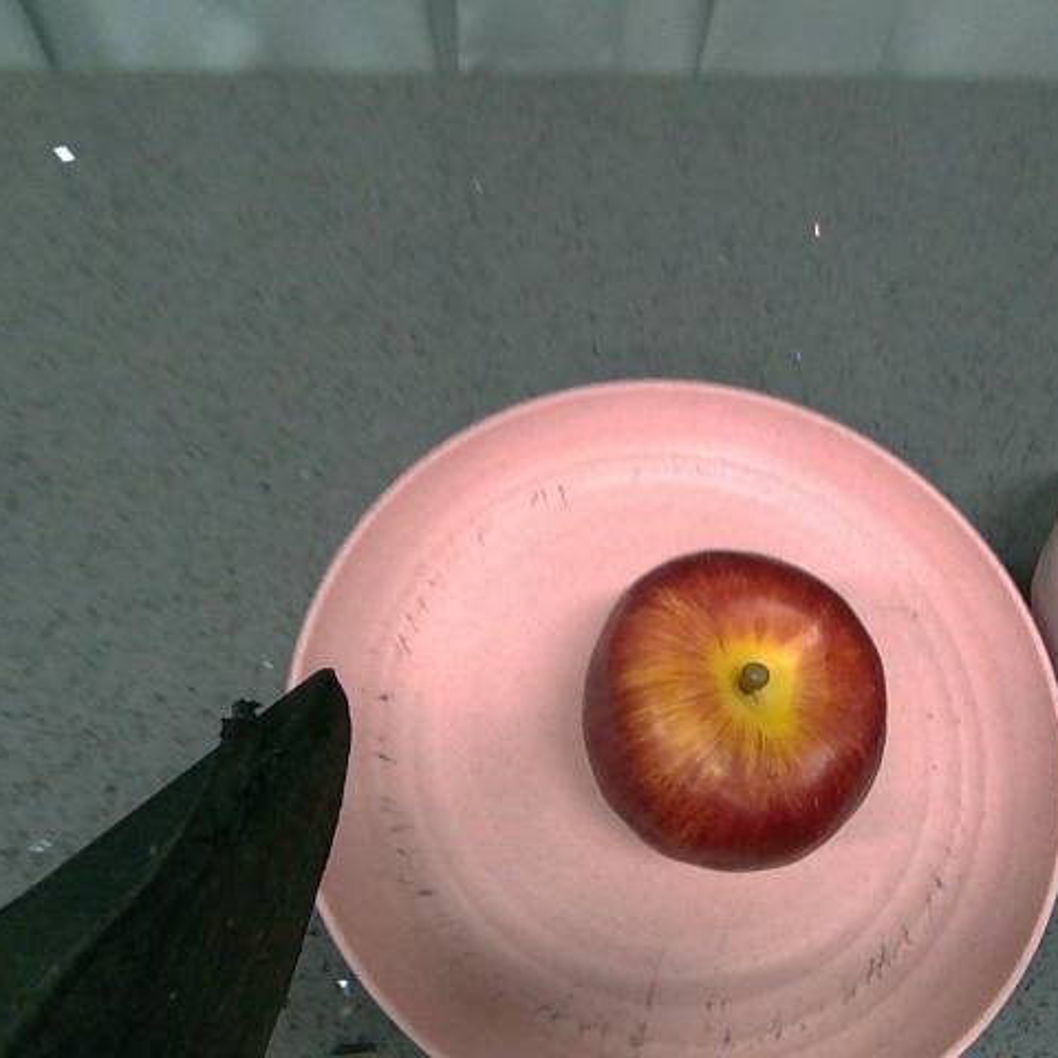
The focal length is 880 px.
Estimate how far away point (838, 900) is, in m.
0.249
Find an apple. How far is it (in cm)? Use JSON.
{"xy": [737, 677], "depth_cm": 20.4}
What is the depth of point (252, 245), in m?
0.371
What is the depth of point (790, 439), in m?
0.306
